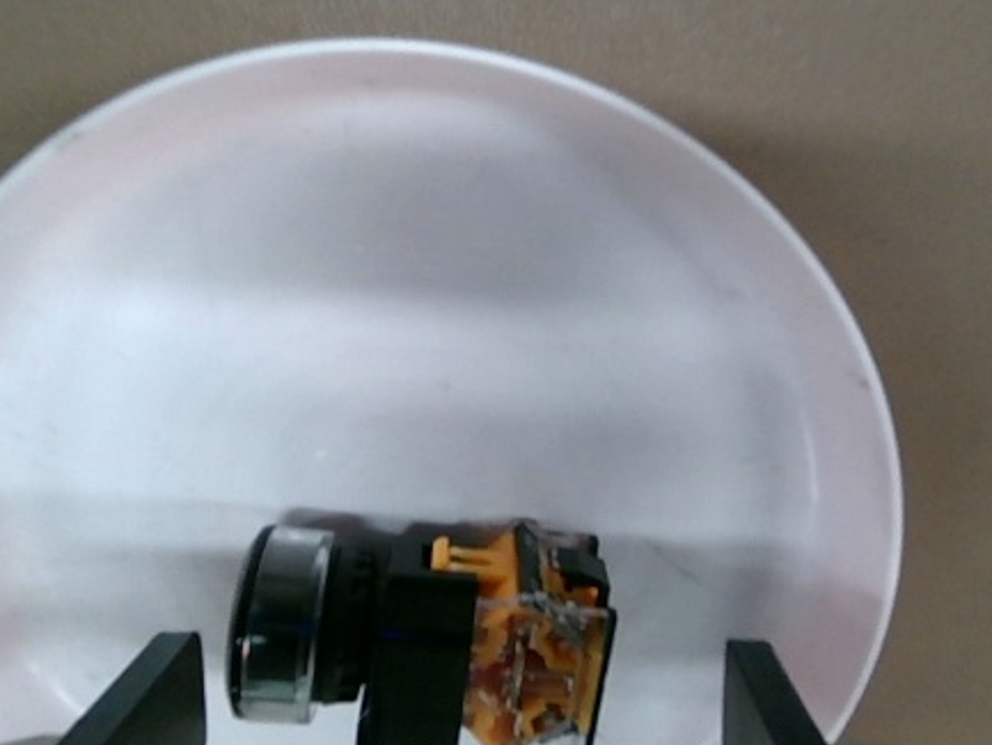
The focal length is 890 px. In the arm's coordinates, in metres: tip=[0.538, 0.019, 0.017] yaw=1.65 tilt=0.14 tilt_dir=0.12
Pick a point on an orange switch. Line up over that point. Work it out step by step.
Orange switch: at (422, 645)
Going straight down, the gripper lands at: (471, 661)
Error right in the image ≈ -0.008 m
Error up in the image ≈ 0.010 m
Image right, in the arm's axes = (cos(yaw), sin(yaw)) = (cos(1.65), sin(1.65)) = (-0.079, 0.997)
Image up, in the arm's axes = (-sin(yaw), cos(yaw)) = (-0.997, -0.079)
Move = error right × image right + error up × image up = -0.008 × (-0.079, 0.997) + 0.010 × (-0.997, -0.079) = (-0.009, -0.009) m
Target = tip + move = (0.538, 0.019) + (-0.009, -0.009) = (0.529, 0.010) m
Length of the move = √((-0.009)² + (-0.009)²) = 0.013 m
Lined up before moving (within 0.02 m)? 0.013 < 0.02, so yes
